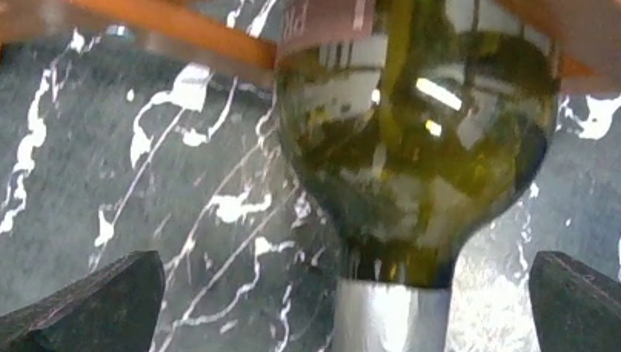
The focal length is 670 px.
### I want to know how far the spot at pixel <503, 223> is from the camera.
253 millimetres

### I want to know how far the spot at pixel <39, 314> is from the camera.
107 millimetres

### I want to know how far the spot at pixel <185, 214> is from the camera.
251 millimetres

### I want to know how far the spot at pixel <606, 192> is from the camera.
255 millimetres

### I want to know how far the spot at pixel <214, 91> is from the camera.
256 millimetres

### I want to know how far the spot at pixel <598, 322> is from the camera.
105 millimetres

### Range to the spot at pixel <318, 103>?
157 millimetres

